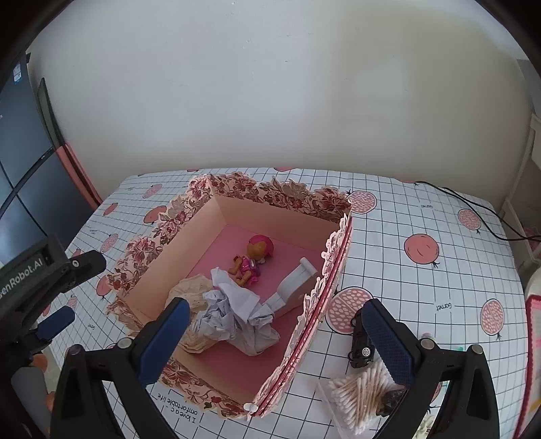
The range offset of the surface at column 346, row 115 beyond the surface at column 147, row 308 is twelve centimetres.
The distance of the surface at column 265, row 60 from the surface at column 329, row 254 is about forty-four centimetres.
Of the surface at column 141, row 159 and the surface at column 265, row 355, the one in front from the camera's view is the surface at column 265, row 355.
Judging by eye, the surface at column 329, row 254 is seventeen centimetres from the camera.
distance from the surface at column 141, row 159 to the surface at column 265, row 355 is roughly eighty-seven centimetres
The surface at column 226, row 235 lies at roughly thirty-seven centimetres from the camera.
The surface at column 265, row 60 has a depth from the camera of thirty-three centimetres.
